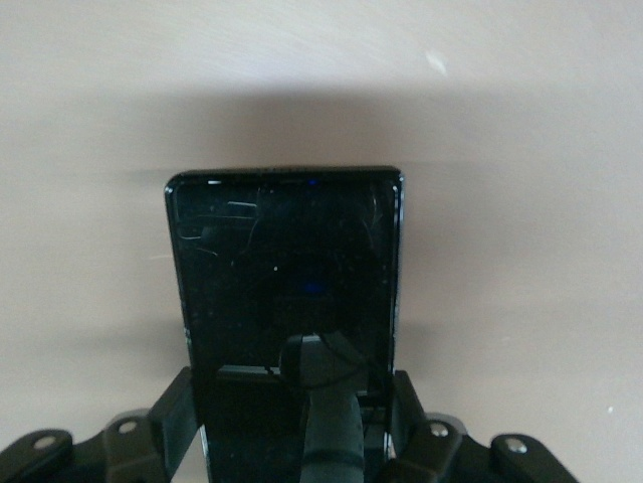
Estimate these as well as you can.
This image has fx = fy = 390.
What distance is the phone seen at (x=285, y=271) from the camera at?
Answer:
11.8 cm.
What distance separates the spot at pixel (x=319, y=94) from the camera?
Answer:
13.5 cm.
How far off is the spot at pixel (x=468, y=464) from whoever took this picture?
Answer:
10.1 cm.
